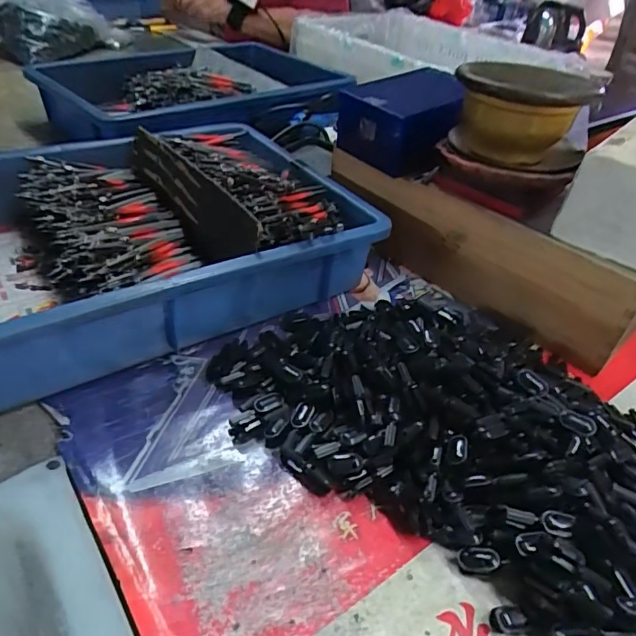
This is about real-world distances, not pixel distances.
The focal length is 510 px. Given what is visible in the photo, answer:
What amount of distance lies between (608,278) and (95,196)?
45.1 cm

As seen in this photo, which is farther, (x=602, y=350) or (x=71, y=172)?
(x=71, y=172)

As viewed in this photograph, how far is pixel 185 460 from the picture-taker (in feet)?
1.126

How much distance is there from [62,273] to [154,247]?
0.080 m

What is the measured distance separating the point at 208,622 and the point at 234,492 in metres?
0.077

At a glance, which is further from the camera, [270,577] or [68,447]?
[68,447]

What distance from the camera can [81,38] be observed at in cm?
118.9

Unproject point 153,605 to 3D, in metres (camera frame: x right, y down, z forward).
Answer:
(-0.086, 0.151, 0.268)

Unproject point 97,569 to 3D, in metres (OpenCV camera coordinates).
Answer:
(-0.119, 0.136, 0.276)

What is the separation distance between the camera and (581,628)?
26.3 centimetres

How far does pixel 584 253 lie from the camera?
1.353 feet

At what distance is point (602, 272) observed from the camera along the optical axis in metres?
0.404

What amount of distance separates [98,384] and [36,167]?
263 millimetres

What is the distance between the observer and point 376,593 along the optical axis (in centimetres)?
28.7

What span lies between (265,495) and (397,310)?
0.635 ft

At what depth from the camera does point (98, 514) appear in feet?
0.985

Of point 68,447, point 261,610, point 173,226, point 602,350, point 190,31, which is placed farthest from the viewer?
point 190,31

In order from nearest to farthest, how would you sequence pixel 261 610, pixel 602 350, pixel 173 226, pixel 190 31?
pixel 261 610 → pixel 602 350 → pixel 173 226 → pixel 190 31

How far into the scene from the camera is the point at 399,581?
0.294 m

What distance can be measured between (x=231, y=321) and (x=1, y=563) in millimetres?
228

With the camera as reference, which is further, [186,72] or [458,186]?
[186,72]

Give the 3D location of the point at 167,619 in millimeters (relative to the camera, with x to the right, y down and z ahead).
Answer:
(-78, 157, 265)

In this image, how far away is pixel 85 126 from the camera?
0.710 meters
